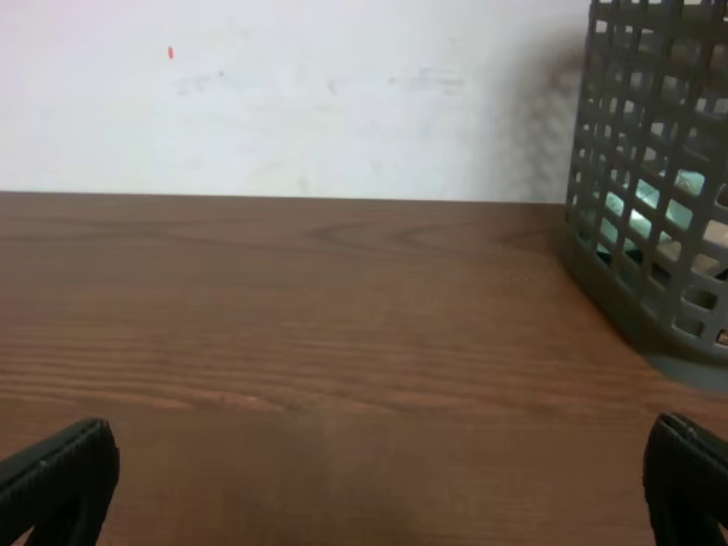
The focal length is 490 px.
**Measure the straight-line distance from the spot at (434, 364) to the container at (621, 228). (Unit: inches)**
6.9

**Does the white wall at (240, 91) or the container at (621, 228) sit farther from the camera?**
white wall

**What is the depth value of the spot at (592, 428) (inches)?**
12.4

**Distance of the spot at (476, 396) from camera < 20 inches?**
yes

